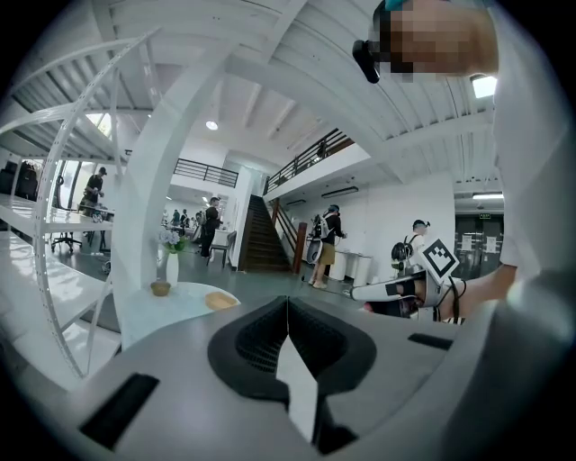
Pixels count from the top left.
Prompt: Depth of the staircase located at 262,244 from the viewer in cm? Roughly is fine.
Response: 357 cm from the camera.

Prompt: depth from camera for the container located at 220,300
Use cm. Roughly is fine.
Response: That's 68 cm.

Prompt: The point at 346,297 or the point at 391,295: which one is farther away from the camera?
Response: The farther one is the point at 346,297.

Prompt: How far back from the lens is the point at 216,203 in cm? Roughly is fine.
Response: Looks like 317 cm.

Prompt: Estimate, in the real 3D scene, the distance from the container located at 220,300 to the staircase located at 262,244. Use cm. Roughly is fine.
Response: approx 290 cm

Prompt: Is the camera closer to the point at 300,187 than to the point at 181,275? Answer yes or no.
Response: no

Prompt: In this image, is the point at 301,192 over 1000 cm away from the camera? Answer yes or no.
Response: no

